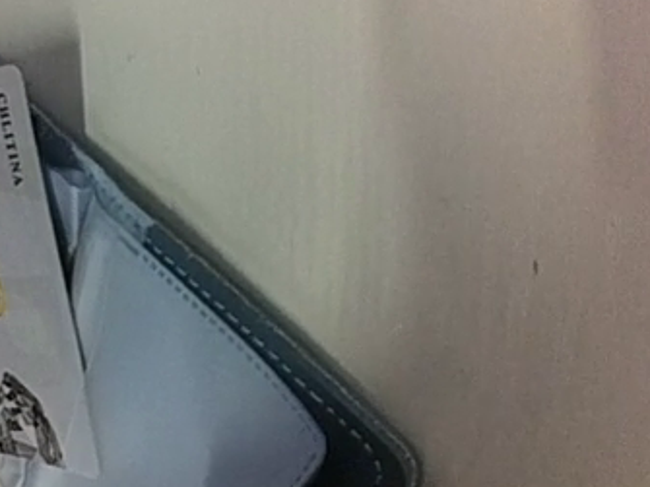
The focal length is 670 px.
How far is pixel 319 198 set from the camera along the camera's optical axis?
0.292ft

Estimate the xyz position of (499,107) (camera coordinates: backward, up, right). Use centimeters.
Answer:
(-7.2, 1.5, 2.0)

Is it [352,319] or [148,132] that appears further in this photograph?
[148,132]

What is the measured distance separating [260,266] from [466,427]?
0.038m

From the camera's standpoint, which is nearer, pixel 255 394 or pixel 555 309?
pixel 555 309

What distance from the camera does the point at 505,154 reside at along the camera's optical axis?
7.2cm

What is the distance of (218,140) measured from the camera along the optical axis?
100mm

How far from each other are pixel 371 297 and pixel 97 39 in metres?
0.073

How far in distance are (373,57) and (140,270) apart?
55 mm

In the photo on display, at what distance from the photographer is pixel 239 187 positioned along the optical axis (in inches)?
3.85

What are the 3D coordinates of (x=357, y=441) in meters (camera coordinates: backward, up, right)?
(-0.087, -0.026, 0.005)

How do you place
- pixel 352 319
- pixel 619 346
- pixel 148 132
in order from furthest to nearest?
pixel 148 132 > pixel 352 319 > pixel 619 346

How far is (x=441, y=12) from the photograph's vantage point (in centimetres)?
7.4

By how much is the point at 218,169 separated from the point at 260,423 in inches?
1.53

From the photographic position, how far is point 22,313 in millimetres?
124

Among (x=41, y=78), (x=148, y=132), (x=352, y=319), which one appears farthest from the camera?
(x=41, y=78)

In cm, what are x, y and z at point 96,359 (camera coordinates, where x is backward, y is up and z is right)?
(-11.7, -2.2, -4.2)

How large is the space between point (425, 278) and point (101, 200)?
2.52 inches

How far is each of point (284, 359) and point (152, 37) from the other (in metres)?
0.058

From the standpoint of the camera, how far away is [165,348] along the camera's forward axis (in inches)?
4.21

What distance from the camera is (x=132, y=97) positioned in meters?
0.111

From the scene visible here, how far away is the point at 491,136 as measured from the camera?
0.073 m
